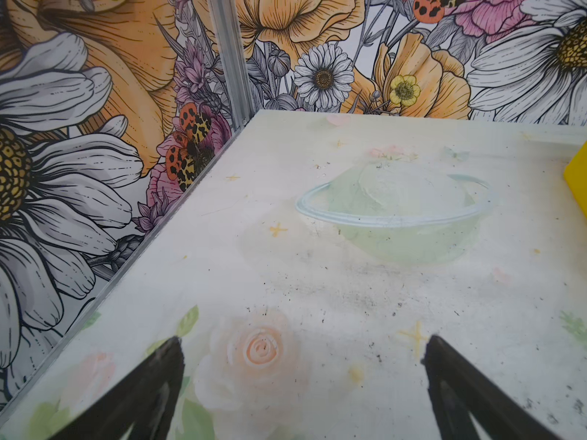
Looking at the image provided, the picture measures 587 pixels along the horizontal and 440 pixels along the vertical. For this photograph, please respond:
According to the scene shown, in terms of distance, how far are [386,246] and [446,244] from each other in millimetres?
69

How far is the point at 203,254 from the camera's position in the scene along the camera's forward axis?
307mm

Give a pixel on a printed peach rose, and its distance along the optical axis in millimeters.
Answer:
[261, 348], 226 millimeters

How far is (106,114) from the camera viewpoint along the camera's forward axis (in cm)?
30.8

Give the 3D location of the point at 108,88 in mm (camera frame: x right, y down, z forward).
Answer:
(-221, -148, 305)

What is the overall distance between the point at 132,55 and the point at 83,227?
0.214m

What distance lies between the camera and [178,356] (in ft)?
0.314

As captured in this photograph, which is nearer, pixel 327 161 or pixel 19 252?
pixel 19 252

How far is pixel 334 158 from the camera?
42.3 centimetres

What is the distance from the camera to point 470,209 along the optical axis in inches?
12.29

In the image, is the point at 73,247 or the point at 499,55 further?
the point at 499,55

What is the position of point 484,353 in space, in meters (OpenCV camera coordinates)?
(0.162, 0.105, 0.202)

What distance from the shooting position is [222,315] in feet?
0.828

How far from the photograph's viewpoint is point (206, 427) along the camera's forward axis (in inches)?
7.58

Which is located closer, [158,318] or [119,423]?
[119,423]

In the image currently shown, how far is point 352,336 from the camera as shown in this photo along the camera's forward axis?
22.4 centimetres

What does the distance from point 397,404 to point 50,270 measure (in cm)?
35.3

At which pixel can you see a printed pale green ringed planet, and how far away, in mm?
(392, 213), 322 mm

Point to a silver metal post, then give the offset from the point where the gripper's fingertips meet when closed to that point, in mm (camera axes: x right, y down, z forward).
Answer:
(229, 57), offset (-138, -369, 424)

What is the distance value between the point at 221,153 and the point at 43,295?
1.232ft
